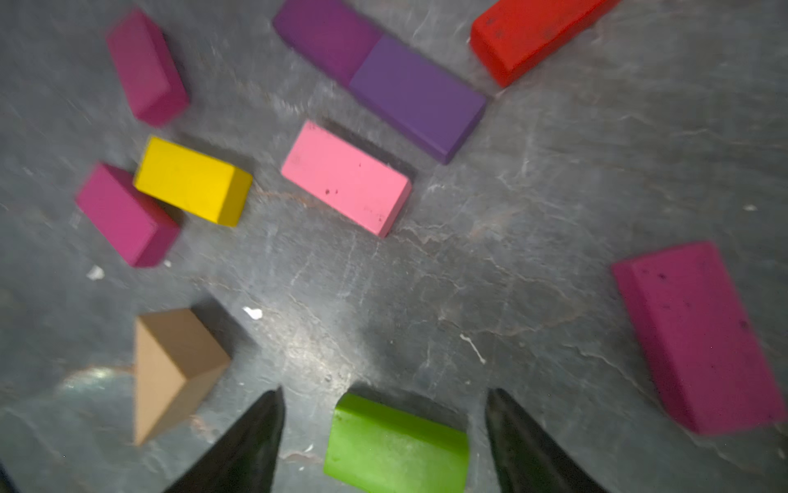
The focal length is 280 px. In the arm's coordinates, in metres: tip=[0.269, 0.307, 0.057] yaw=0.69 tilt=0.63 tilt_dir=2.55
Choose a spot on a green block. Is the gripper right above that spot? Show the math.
Green block: pixel (392, 452)
Going straight down, the gripper lands at: (404, 369)
Error right in the image: about -0.004 m
Error up in the image: about -0.028 m
Image right, in the arm's axes = (cos(yaw), sin(yaw)) = (cos(0.69), sin(0.69)) = (0.771, 0.637)
Image up, in the arm's axes = (-sin(yaw), cos(yaw)) = (-0.637, 0.771)
Move = error right * image right + error up * image up = -0.004 * (0.771, 0.637) + (-0.028) * (-0.637, 0.771) = (0.015, -0.024) m
New position = tip + move = (0.269, 0.307) + (0.015, -0.024) = (0.284, 0.283) m
Distance to move = sqrt(0.015^2 + (-0.024)^2) = 0.028 m
Lined up (within 0.02 m)? 0.028 >= 0.02, so no
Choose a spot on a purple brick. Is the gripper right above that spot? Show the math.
Purple brick: pixel (414, 95)
Going straight down, the gripper lands at: (404, 369)
Error right in the image: about 0.008 m
Error up in the image: about 0.119 m
Image right, in the arm's axes = (cos(yaw), sin(yaw)) = (cos(0.69), sin(0.69)) = (0.771, 0.637)
Image up, in the arm's axes = (-sin(yaw), cos(yaw)) = (-0.637, 0.771)
Move = error right * image right + error up * image up = 0.008 * (0.771, 0.637) + 0.119 * (-0.637, 0.771) = (-0.070, 0.097) m
New position = tip + move = (0.269, 0.307) + (-0.070, 0.097) = (0.199, 0.404) m
Distance to move = sqrt((-0.070)^2 + 0.097^2) = 0.120 m
Lined up (within 0.02 m)? 0.120 >= 0.02, so no
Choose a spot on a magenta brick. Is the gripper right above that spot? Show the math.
Magenta brick: pixel (124, 213)
Going straight down, the gripper lands at: (404, 369)
Error right in the image: about -0.158 m
Error up in the image: about 0.075 m
Image right, in the arm's axes = (cos(yaw), sin(yaw)) = (cos(0.69), sin(0.69)) = (0.771, 0.637)
Image up, in the arm's axes = (-sin(yaw), cos(yaw)) = (-0.637, 0.771)
Move = error right * image right + error up * image up = -0.158 * (0.771, 0.637) + 0.075 * (-0.637, 0.771) = (-0.170, -0.043) m
New position = tip + move = (0.269, 0.307) + (-0.170, -0.043) = (0.099, 0.264) m
Distance to move = sqrt((-0.170)^2 + (-0.043)^2) = 0.175 m
Lined up (within 0.02 m)? 0.175 >= 0.02, so no
